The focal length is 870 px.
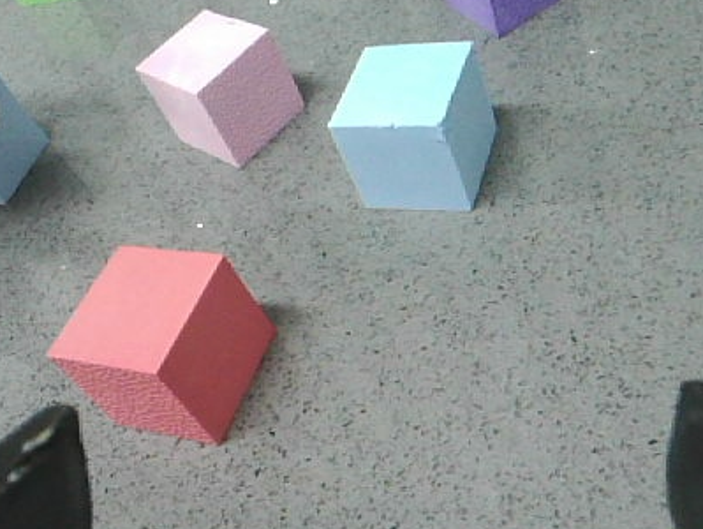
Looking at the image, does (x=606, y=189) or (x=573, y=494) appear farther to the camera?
(x=606, y=189)

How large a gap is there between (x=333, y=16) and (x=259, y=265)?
0.715 ft

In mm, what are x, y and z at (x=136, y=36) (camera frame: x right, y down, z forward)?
(-164, -174, 660)

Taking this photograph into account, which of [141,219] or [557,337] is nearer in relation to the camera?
[557,337]

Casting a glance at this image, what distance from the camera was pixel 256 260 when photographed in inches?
18.09

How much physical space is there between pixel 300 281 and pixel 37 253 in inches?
7.29

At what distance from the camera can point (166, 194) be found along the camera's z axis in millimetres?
523

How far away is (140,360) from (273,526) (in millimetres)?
86

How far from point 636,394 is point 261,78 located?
277 mm

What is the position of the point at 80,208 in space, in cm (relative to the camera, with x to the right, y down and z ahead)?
(-16.8, -3.5, 54.2)

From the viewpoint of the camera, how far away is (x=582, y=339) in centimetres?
36.5

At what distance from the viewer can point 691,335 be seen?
349mm

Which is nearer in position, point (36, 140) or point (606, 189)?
point (606, 189)

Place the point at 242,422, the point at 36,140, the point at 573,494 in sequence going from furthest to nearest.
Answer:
the point at 36,140
the point at 242,422
the point at 573,494

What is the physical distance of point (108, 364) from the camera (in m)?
0.362

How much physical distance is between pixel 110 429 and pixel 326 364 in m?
0.109

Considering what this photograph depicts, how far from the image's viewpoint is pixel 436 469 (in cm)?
34.9

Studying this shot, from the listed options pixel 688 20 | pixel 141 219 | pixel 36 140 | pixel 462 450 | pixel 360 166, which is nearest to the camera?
pixel 462 450

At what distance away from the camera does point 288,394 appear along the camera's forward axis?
39.7 centimetres

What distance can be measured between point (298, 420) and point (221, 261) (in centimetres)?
7.8

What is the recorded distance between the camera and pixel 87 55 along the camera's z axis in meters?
0.665

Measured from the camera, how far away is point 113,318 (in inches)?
14.85

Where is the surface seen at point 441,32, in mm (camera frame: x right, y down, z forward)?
(56, -145, 535)
